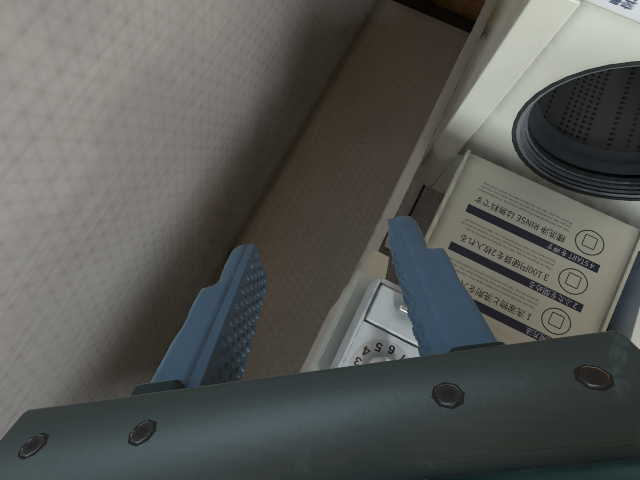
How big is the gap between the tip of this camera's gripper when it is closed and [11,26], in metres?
0.356

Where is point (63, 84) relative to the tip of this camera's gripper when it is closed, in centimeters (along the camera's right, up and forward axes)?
(-26.6, 16.5, 22.2)

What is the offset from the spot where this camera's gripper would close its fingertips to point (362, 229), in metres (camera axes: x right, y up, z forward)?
(0.134, 0.038, 1.014)

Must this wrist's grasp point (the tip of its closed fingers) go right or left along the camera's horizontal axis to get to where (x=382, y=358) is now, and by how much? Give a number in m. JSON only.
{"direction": "right", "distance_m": 0.050}

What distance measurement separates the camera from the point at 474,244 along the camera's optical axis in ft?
2.432

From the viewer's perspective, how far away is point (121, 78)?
0.440m

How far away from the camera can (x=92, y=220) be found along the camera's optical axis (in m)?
0.507

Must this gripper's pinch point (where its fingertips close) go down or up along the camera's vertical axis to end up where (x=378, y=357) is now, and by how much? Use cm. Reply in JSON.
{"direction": "down", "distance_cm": 9.4}

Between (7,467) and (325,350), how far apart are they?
32.0cm

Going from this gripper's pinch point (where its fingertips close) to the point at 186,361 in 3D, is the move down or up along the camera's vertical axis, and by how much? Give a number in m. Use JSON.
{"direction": "down", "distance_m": 0.026}

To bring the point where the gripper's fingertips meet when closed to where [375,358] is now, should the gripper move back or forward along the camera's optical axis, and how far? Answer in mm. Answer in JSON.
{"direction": "forward", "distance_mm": 153}

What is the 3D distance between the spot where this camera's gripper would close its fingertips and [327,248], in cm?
99.6

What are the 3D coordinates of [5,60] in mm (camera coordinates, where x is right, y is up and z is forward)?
(-272, 155, 315)

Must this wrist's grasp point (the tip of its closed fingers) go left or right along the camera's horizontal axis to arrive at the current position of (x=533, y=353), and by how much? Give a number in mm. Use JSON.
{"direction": "right", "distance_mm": 32}

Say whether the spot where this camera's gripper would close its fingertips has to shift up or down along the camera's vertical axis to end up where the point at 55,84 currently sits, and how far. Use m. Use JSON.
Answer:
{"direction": "up", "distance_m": 0.161}

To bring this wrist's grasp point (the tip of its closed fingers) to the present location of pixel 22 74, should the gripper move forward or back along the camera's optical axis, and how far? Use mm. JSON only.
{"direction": "forward", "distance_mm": 181}

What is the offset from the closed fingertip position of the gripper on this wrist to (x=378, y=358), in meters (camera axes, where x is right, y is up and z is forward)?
(0.047, -0.095, 0.153)

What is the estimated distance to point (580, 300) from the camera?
2.361 feet
